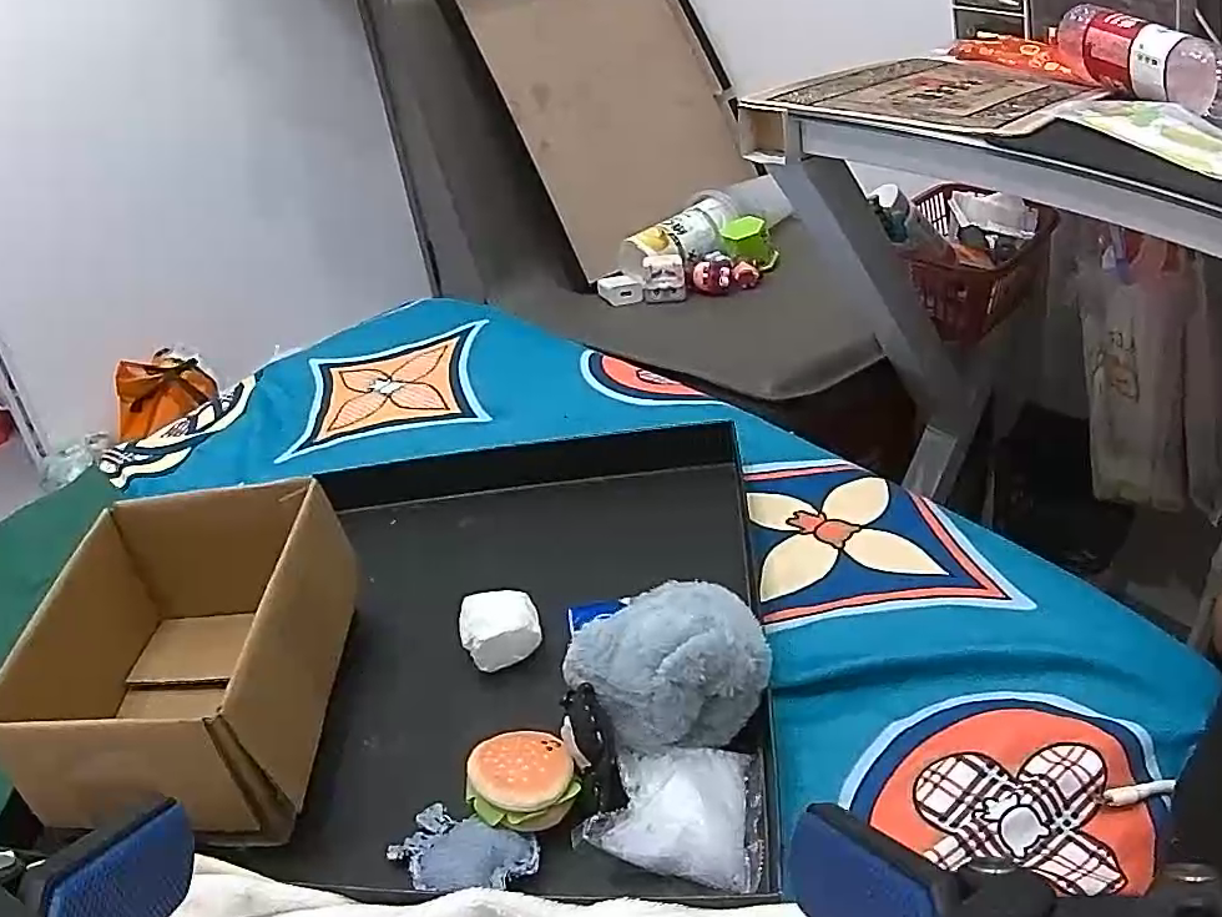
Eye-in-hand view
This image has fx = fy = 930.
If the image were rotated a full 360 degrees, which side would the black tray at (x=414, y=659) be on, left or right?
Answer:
left
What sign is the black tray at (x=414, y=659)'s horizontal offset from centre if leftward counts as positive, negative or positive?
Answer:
positive
